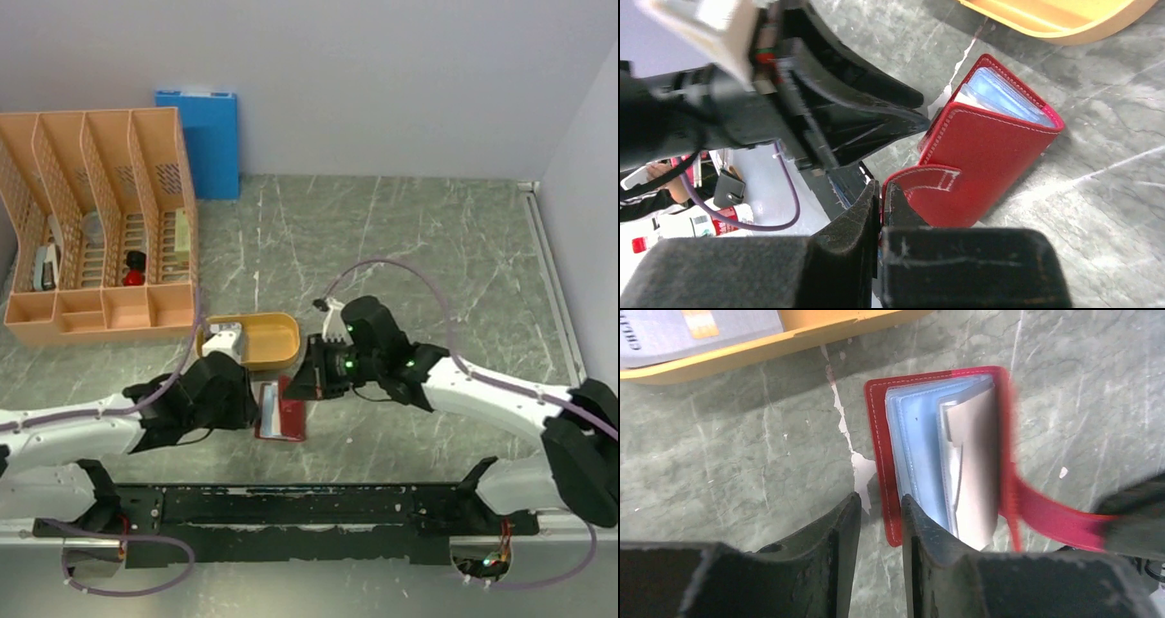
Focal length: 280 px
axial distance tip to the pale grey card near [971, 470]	0.023 m.
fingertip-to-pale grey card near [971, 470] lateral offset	Right by 0.054 m.
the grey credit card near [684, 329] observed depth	0.096 m.
